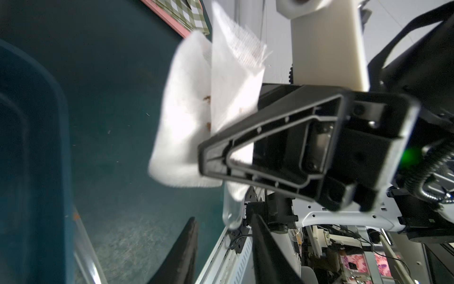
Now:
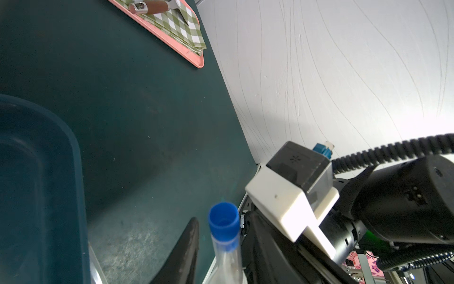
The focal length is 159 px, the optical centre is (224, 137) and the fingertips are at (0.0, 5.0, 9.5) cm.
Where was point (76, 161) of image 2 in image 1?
[61, 116]
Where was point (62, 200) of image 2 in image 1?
[46, 161]
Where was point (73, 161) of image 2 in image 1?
[58, 116]
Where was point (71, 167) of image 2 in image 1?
[56, 123]
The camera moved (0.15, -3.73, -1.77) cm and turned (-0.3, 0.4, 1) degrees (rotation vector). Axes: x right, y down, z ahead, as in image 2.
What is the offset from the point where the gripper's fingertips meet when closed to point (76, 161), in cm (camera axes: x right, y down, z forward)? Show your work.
In image 1: (61, 116)
Lens distortion: small
Corrected for the turn = (61, 116) rotated by (0.3, -0.4, -1) degrees = (58, 118)
Parallax in y = 118 − 161 = -43 px
Pixels from centre = 118 − 137 = -19 px
Depth = (focal length × move down − pixels from centre × move ahead) / parallax = (159 × (-3.73) − (-19) × (-1.77)) / (-43) = (-593.07 − 33.63) / (-43) = -626.7 / (-43) = 14.6 cm
Right of the camera = (x − centre x) × depth / focal length = (76 − 224) × 14.6 / 159 = -13.6 cm
Down from the camera = (y − centre y) × depth / focal length = (161 − 137) × 14.6 / 159 = 2.2 cm
Offset = (right, down, depth) − fingertips = (-13.6, 2.2, 14.6) − (0.0, 5.0, 9.5) = (-13.6, -2.8, 5.1) cm
Is that point where the fingertips would close? no
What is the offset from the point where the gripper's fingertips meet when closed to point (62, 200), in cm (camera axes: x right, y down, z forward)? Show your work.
In image 1: (46, 161)
Lens distortion: small, but non-square pixels can throw off triangulation
Depth ≈ 16.0 cm
Right of the camera ≈ -16.4 cm
Down from the camera ≈ 5.9 cm
Offset = (right, down, depth) − fingertips = (-16.4, 5.9, 16.0) − (0.0, 5.0, 9.5) = (-16.4, 0.9, 6.5) cm
Is that point where the fingertips would close? no
